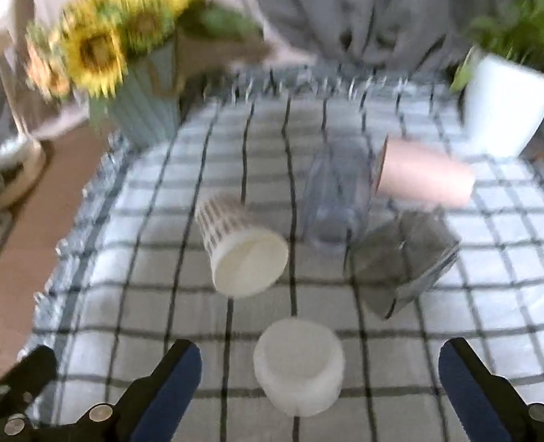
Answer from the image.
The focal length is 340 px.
What's the camera depth reading for the smoky cup at 403,260?
(1) 20.6 cm (2) 72.7 cm (3) 31.3 cm (4) 47.7 cm
Answer: 3
How far away from the viewer does the potted plant at 514,92 sit?
(1) 33.8 cm (2) 57.1 cm
Answer: 1
What's the depth to the white cup at 299,375?
(1) 20.4 cm (2) 68.8 cm (3) 45.9 cm (4) 30.6 cm
Answer: 1
So how far away from us is the pink cup at 425,180 in this picture?
(1) 70.1 cm (2) 146.2 cm (3) 33.6 cm (4) 16.1 cm
Answer: 3
If I'm looking through this camera, how far away is the checked cloth at 508,291?
(1) 11.0 cm (2) 17.6 cm (3) 28.0 cm
Answer: 3
What's the distance between the potted plant at 514,92 and the patterned paper cup at 241,247?
(1) 39.1 cm (2) 5.2 cm (3) 10.1 cm (4) 19.9 cm
Answer: 1
what is distance of the patterned paper cup at 241,247 to the camera
(1) 28.1 cm (2) 44.1 cm (3) 69.3 cm (4) 17.9 cm
Answer: 1
